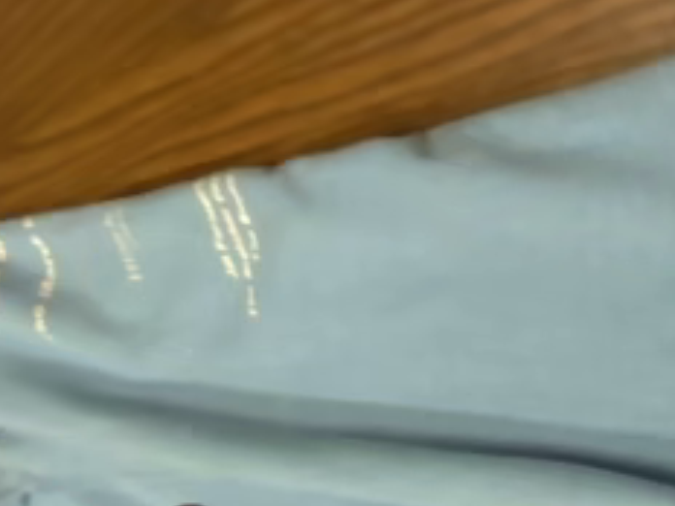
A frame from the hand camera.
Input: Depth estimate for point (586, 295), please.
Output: About 0.272 m from the camera.
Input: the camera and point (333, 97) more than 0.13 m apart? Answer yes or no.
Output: yes
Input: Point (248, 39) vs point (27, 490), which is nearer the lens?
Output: point (248, 39)
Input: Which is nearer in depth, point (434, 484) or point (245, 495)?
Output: That would be point (434, 484).
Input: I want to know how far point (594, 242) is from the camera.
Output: Point (594, 242) sits about 0.266 m away.
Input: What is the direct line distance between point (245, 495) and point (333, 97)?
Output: I'd say 0.181 m.
